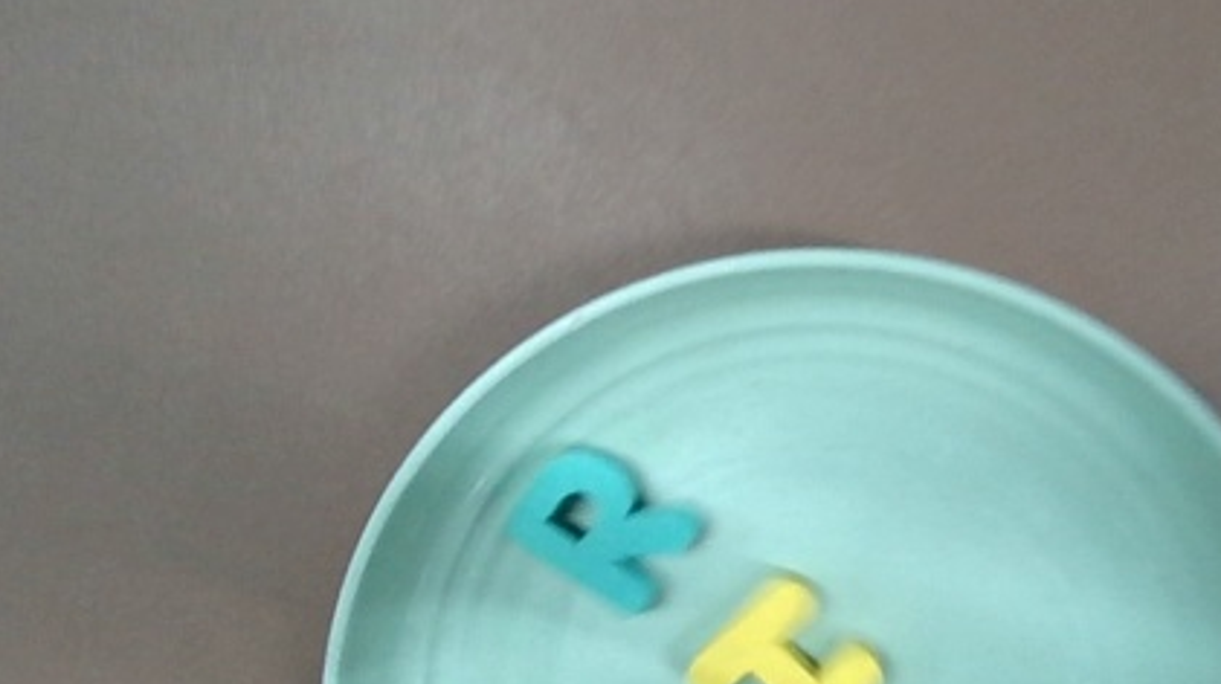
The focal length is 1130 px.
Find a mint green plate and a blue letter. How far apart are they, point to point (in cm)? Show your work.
Mint green plate: pixel (1077, 581), depth ≈ 23.1 cm
Blue letter: pixel (581, 520), depth ≈ 23.6 cm
Offset across the image ≈ 10.3 cm
Depth offset = 23.6 - 23.1 = 0.5 cm
Distance = √(offset across the image² + depth offset²) = √(10.3² + 0.5²) = 10.3 cm
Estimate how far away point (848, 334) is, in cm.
22.1
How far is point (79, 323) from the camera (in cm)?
24.5
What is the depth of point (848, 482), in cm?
23.3
